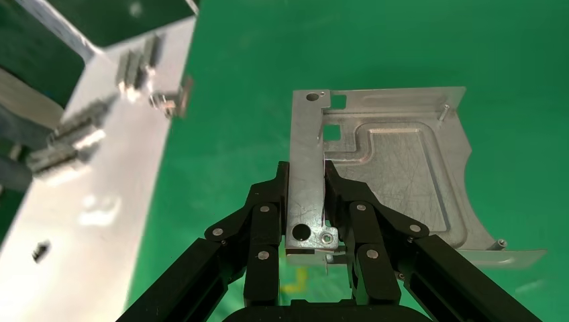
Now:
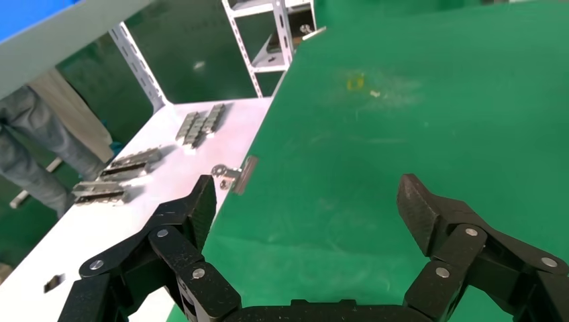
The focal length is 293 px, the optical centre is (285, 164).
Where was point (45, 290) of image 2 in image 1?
[36, 260]
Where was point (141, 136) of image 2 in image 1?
[80, 93]
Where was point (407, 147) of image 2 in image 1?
[340, 22]
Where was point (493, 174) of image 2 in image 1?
[426, 26]
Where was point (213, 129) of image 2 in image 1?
[152, 64]
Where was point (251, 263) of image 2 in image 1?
[205, 176]
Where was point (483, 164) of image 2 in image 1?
[416, 19]
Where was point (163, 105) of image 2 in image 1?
[92, 53]
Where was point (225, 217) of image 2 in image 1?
[174, 142]
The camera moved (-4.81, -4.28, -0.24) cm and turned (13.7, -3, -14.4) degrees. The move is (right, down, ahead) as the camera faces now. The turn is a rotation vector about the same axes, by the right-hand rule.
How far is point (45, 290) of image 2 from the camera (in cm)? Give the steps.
In image 1: (36, 260)
Lens distortion: small
Corrected for the turn = (36, 260) rotated by (-13.7, 3, 14.4) degrees = (17, 269)
Shift in x = 17 - 45 = -28 px
Pixels from centre = 17 - 285 = -268 px
Depth = (focal length × move right - pixels from centre × move ahead) / shift = (293 × (-4.81) - (-268) × (-0.24)) / (-28) = (-1409.33 - 64.32) / (-28) = -1473.65 / (-28) = 52.6 cm
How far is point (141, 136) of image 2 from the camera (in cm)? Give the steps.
In image 1: (80, 93)
Lens distortion: small
Corrected for the turn = (80, 93) rotated by (-13.7, 3, 14.4) degrees = (124, 122)
Shift in x = 124 - 141 = -17 px
Pixels from centre = 124 - 285 = -161 px
Depth = (focal length × move right - pixels from centre × move ahead) / shift = (293 × (-4.81) - (-161) × (-0.24)) / (-17) = (-1409.33 - 38.64) / (-17) = -1447.97 / (-17) = 85.2 cm
